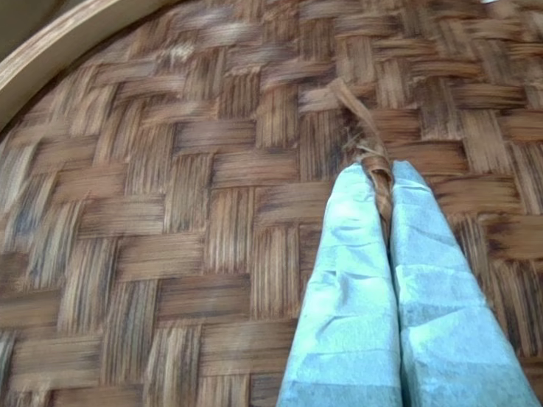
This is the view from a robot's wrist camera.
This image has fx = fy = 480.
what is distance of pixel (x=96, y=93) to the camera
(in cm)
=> Pixel (x=96, y=93) sits about 17.8 centimeters away.
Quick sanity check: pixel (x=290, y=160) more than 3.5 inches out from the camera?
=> yes
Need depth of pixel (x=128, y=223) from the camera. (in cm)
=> That's 14.8 centimeters.
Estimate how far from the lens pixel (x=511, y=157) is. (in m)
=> Roughly 0.140 meters.
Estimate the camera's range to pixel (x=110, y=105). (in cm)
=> Pixel (x=110, y=105) sits about 17.4 centimeters away.
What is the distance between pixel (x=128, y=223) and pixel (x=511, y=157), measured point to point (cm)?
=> About 11.9 centimeters.
